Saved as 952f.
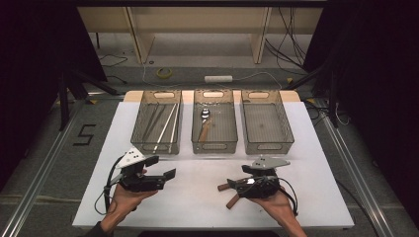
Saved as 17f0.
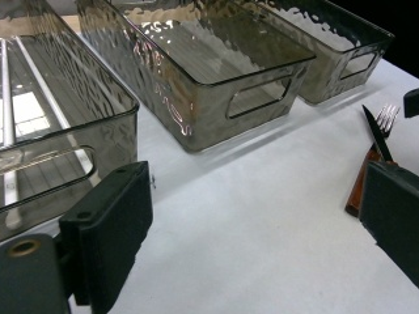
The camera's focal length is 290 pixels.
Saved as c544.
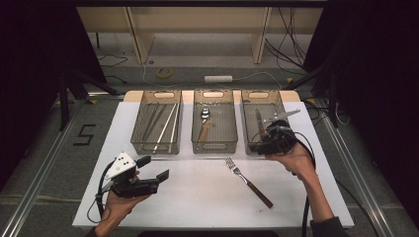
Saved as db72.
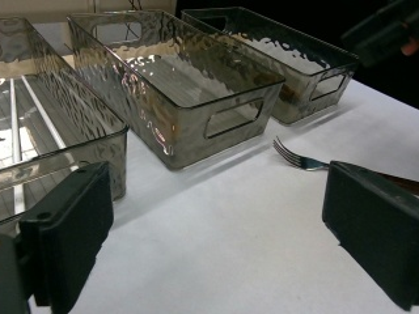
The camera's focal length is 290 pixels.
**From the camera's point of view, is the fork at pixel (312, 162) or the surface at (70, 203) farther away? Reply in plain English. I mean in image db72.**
It's the fork at pixel (312, 162).

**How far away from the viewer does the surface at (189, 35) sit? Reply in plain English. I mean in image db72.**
Estimated at 42.9 centimeters.

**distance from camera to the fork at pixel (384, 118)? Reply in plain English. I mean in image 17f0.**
Around 36.9 centimeters.

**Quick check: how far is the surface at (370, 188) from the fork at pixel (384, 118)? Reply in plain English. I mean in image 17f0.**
approx 34.5 centimeters

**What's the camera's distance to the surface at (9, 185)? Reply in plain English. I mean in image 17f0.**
Around 21.0 centimeters.

